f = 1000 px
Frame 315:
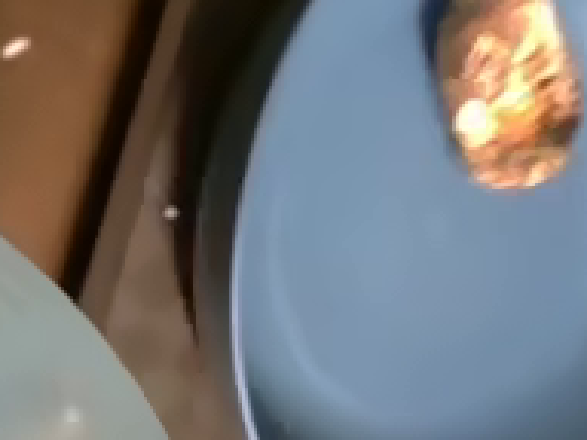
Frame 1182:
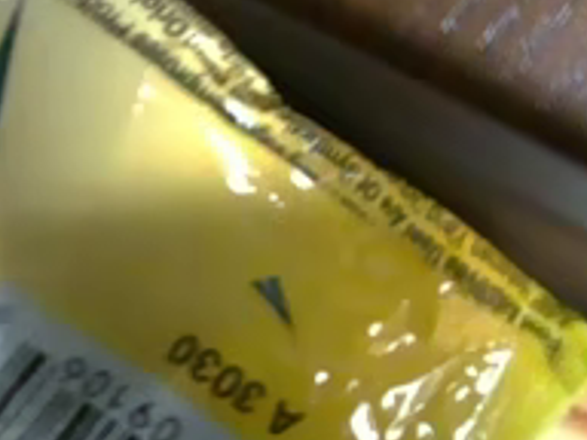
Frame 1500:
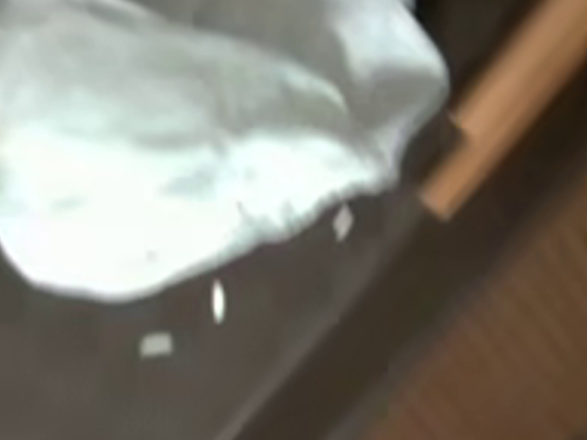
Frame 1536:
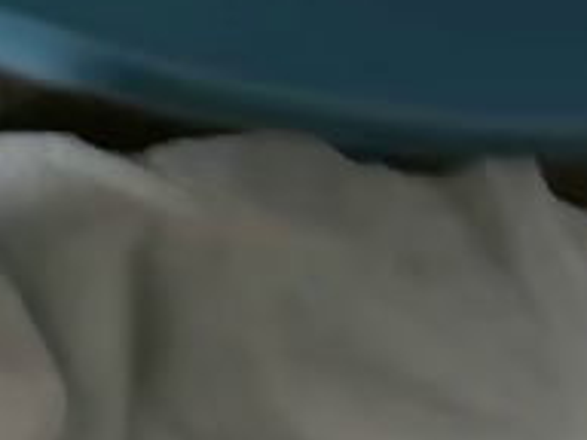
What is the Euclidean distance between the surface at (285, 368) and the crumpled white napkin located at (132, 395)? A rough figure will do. 15 mm
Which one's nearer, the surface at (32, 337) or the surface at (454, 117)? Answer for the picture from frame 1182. the surface at (32, 337)
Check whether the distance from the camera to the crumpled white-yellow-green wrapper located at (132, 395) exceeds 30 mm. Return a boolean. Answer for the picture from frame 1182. true
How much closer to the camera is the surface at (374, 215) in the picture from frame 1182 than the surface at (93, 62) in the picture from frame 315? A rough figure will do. 159 mm
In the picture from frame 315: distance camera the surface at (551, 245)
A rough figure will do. 314 mm
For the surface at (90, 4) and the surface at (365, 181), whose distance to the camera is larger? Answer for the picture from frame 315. the surface at (365, 181)
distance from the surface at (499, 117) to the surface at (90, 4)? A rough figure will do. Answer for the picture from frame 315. 115 mm
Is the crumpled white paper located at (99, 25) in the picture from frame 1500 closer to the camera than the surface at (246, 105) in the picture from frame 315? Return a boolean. true
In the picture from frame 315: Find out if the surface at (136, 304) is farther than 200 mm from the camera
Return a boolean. true
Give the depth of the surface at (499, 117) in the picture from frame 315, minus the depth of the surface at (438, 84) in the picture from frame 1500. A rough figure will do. 87 mm
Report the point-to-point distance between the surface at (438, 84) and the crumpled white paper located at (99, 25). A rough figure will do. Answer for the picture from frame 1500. 66 mm
